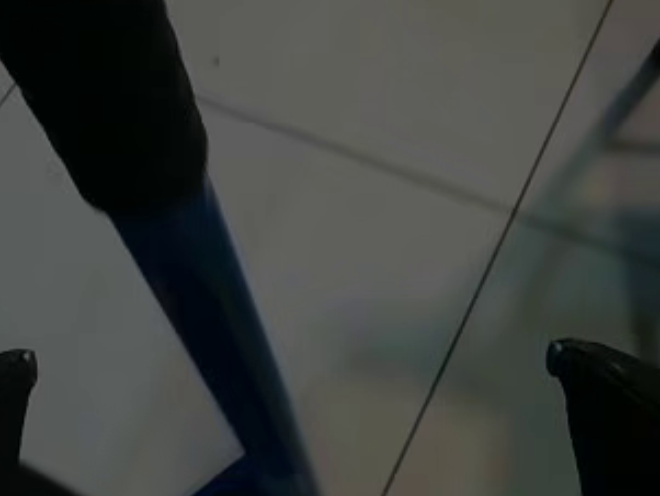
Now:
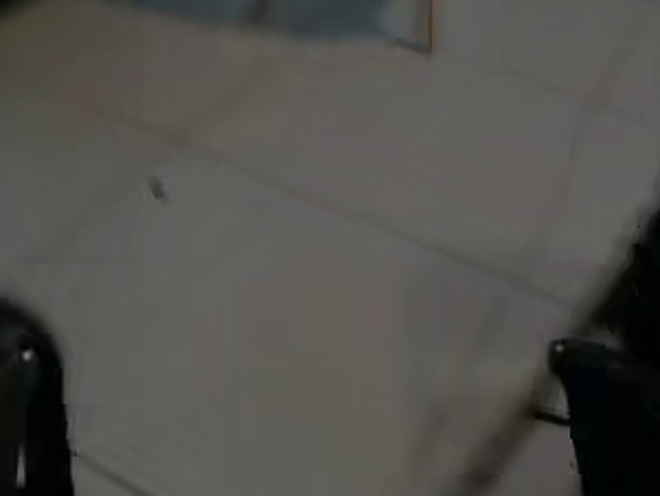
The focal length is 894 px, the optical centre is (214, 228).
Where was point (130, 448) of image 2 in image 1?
[273, 91]
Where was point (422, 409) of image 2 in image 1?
out of view
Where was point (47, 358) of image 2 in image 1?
on the gripper
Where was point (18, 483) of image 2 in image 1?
on the gripper
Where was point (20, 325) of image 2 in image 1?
on the gripper
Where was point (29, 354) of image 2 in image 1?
on the gripper
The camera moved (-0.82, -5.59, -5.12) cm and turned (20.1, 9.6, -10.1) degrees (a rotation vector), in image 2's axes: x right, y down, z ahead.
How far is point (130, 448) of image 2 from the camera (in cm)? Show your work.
In image 1: (273, 91)
Lens distortion: small
Without the rotation = (273, 91) rotated by (-20.1, -9.6, 10.1) degrees = (117, 406)
Parallax in y = 406 − 448 = -42 px
Pixels from centre = 406 − 228 = 178 px
Depth = (focal length × move down − pixels from centre × move ahead) / parallax = (894 × (-5.59) − 178 × (-5.12)) / (-42) = (-4997.46 − (-911.36)) / (-42) = -4086.1 / (-42) = 97.3 cm
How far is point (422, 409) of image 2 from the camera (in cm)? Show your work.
In image 1: out of view, so can't triangulate
Depth by eye ≈ 102.1 cm
